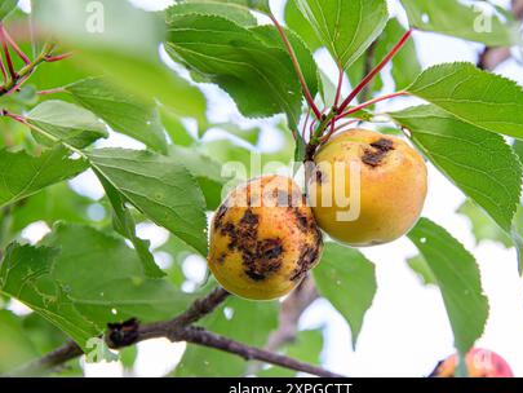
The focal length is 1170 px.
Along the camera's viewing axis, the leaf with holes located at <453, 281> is 19.0 in out.
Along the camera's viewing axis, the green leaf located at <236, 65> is 16.4 in out.
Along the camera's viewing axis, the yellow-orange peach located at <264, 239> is 15.6 in out.
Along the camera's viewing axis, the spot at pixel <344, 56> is 16.6 in out.
